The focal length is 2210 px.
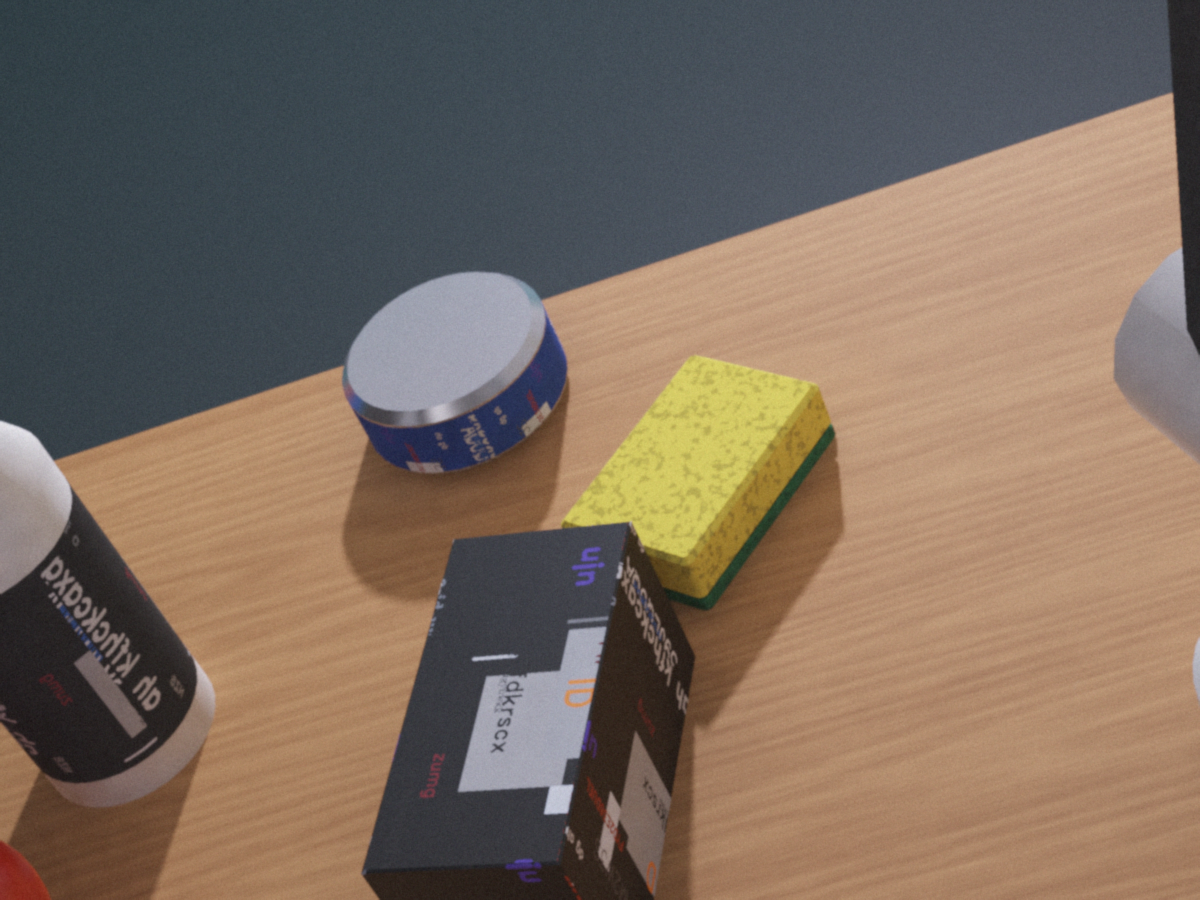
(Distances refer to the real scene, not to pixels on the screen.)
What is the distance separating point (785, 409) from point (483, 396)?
121 millimetres

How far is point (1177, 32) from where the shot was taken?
48.3cm

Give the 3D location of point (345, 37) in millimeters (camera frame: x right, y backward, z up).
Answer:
(-302, -2618, 489)

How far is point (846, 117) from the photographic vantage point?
2187 mm

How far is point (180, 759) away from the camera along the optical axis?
790 mm

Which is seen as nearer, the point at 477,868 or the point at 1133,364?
the point at 1133,364

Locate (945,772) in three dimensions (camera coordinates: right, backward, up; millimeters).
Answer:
(107, -682, -100)

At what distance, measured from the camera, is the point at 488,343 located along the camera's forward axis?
84.7cm

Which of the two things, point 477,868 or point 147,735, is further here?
point 147,735

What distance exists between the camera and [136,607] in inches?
30.13

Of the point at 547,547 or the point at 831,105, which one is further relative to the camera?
the point at 831,105

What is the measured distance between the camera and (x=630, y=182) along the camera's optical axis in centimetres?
223.0

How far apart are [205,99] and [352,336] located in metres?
0.564

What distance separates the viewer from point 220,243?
2.398 meters

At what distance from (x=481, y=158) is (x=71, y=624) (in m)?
1.652

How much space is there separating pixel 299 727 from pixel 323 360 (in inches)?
56.16

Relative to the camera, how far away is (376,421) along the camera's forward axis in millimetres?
843
